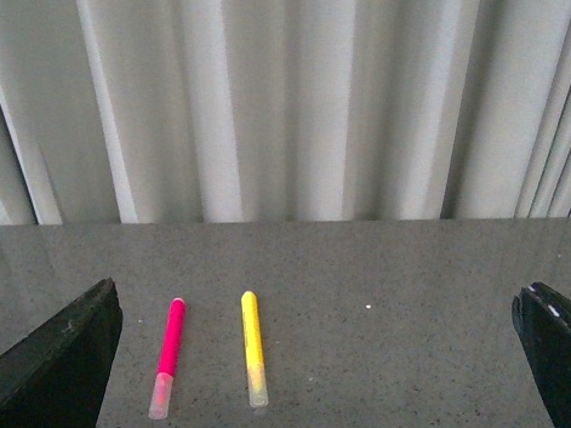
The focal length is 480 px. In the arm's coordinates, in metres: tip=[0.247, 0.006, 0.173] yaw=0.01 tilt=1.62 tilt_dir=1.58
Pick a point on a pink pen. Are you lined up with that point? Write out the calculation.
Pink pen: at (166, 369)
Where the gripper would land if it went straight down: below the picture
Error right in the picture ≈ -0.109 m
Error up in the picture ≈ 0.230 m
Picture right, in the arm's axes = (cos(yaw), sin(yaw)) = (cos(0.01), sin(0.01)) = (1.000, 0.010)
Picture up, in the arm's axes = (-sin(yaw), cos(yaw)) = (-0.010, 1.000)
Move = error right * picture right + error up * picture up = -0.109 * (1.000, 0.010) + 0.230 * (-0.010, 1.000) = (-0.111, 0.229) m
Target = tip + move = (0.247, 0.006) + (-0.111, 0.229) = (0.136, 0.235) m
Length of the move = sqrt((-0.111)^2 + 0.229^2) = 0.254 m
Lined up (within 0.02 m)? 0.254 >= 0.02, so no
